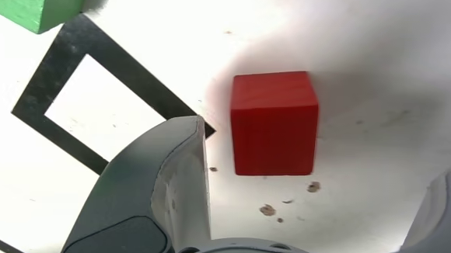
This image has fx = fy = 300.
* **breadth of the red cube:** 3.9 centimetres.
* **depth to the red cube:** 13.6 centimetres.
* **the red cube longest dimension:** 5.5 centimetres.
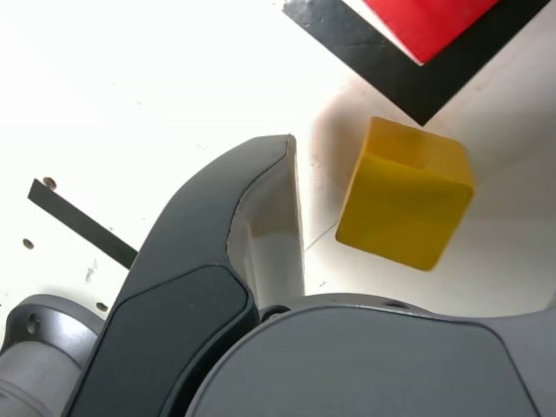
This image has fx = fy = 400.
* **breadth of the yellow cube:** 4.1 centimetres.
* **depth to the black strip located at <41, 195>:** 24.6 centimetres.
